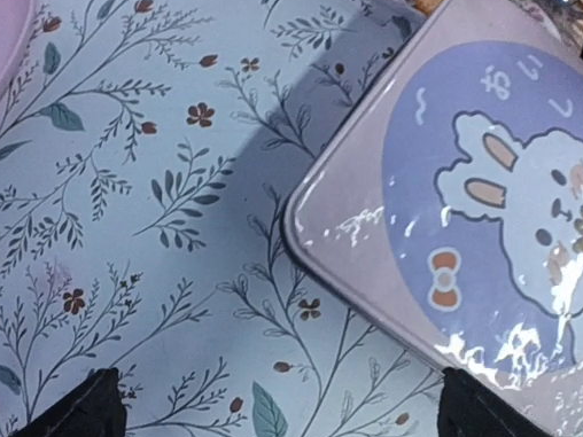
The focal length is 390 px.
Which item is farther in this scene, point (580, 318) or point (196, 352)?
point (196, 352)

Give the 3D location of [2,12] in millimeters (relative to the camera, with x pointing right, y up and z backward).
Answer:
(-229, 161, -220)

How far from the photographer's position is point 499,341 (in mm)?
139

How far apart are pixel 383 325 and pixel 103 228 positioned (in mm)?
152

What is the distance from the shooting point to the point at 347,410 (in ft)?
0.61

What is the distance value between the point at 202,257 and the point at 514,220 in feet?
0.50

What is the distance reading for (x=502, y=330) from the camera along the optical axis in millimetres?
140

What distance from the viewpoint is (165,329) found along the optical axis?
18.9 cm

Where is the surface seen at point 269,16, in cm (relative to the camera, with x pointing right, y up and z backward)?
(-1.4, 13.4, -23.7)

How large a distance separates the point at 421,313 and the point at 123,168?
0.562ft

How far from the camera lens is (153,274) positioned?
7.66 inches

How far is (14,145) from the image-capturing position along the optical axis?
0.672 ft

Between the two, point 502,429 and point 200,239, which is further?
point 200,239

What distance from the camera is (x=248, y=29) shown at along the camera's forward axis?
233 millimetres

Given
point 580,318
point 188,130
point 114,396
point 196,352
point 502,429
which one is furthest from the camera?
point 188,130

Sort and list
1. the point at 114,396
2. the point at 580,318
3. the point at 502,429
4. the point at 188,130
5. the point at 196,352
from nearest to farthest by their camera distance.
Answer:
the point at 502,429 < the point at 114,396 < the point at 580,318 < the point at 196,352 < the point at 188,130

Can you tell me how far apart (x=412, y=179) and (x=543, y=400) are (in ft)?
0.38

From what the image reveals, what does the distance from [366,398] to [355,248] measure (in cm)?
9.7

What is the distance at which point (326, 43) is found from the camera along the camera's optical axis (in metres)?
0.23

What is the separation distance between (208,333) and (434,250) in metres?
0.12

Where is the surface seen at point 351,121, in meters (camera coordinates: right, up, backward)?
(0.024, 0.039, -0.153)

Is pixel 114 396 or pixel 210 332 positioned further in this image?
pixel 210 332

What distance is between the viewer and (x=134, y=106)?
0.707 feet
